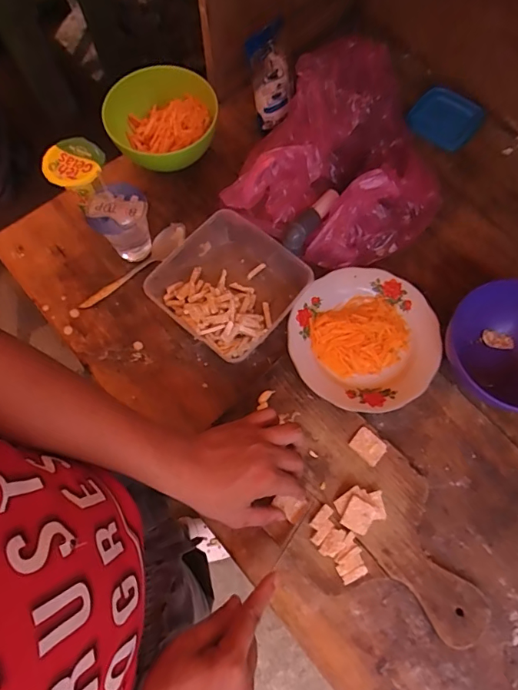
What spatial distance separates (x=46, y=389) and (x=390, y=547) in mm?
381

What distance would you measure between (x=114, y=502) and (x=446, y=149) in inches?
25.05

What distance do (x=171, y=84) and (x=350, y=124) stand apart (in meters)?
0.251

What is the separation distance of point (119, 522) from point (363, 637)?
291mm

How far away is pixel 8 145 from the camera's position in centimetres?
156.0

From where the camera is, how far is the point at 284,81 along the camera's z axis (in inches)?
24.09

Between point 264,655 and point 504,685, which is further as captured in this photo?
point 264,655

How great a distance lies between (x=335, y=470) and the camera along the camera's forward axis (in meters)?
0.510

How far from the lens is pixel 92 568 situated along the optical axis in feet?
0.974

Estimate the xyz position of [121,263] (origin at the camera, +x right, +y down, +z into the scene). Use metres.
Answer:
(-0.186, -0.110, 0.607)

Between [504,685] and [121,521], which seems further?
[504,685]

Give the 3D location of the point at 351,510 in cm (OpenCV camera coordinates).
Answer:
(10.0, 17.8, 48.5)

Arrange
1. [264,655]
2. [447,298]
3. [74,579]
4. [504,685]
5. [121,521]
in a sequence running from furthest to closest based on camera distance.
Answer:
[264,655] > [447,298] > [504,685] > [121,521] > [74,579]

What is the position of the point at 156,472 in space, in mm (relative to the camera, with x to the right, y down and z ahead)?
(-93, 115, 408)

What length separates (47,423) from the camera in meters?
0.353

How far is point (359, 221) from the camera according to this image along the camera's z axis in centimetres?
57.4

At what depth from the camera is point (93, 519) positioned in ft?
1.086

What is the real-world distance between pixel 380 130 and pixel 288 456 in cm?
47.3

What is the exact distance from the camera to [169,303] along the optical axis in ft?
1.889

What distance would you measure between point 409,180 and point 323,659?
578 mm

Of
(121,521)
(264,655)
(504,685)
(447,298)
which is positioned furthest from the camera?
(264,655)

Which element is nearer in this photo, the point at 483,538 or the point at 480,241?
the point at 483,538

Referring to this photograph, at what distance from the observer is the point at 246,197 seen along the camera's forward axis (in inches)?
20.49
